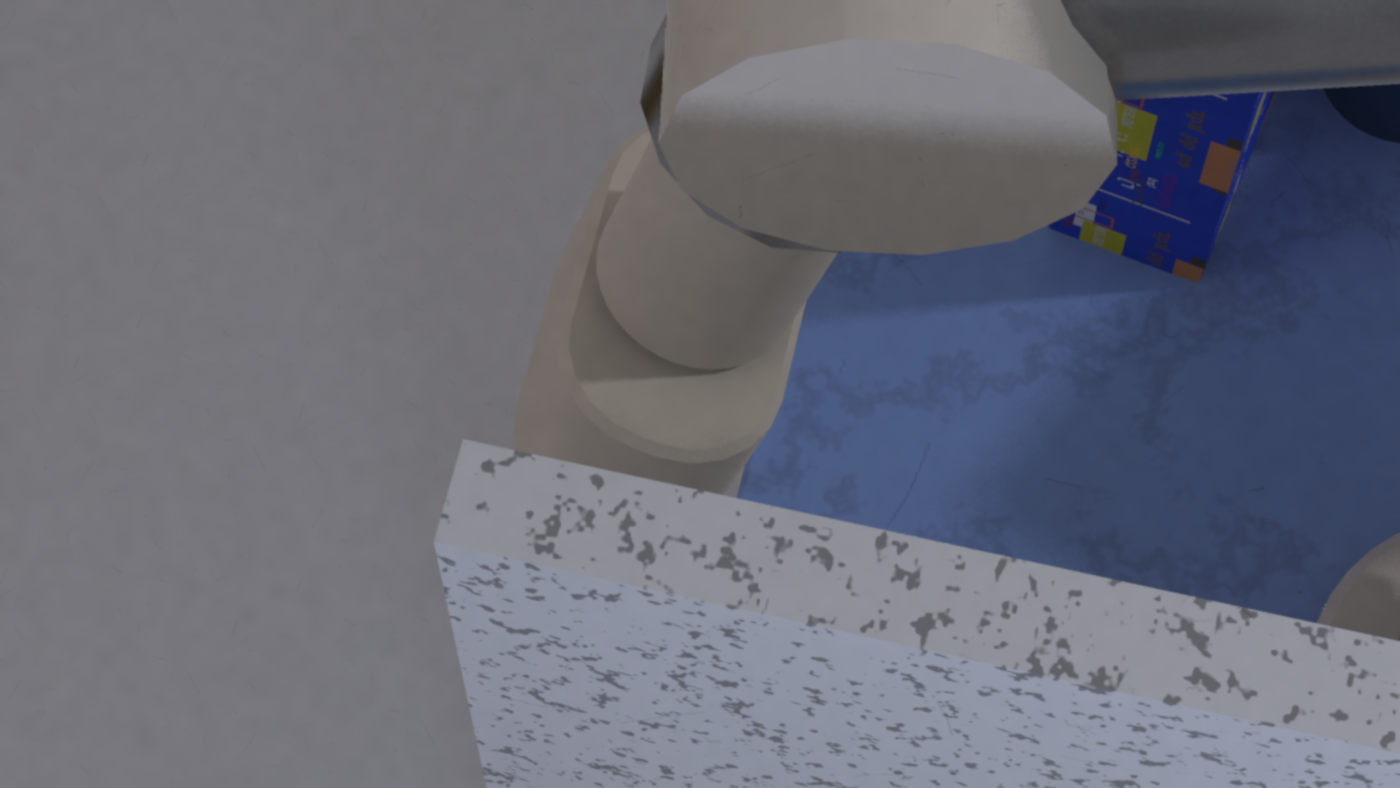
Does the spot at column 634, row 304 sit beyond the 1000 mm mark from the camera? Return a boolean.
False
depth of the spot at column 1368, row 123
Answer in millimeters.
About 1131 mm.
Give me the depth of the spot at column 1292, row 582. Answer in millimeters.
About 1070 mm.
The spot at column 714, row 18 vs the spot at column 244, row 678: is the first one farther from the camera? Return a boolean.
False
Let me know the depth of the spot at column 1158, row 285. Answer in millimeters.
About 1114 mm.
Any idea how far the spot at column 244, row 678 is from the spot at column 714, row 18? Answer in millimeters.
About 1418 mm.
